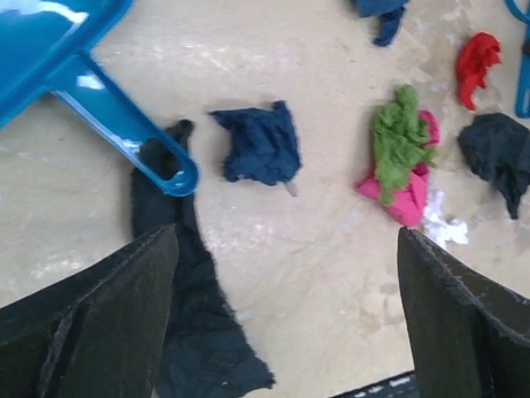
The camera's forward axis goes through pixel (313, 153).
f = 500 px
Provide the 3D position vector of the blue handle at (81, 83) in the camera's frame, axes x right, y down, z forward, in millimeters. (-97, -29, 204)
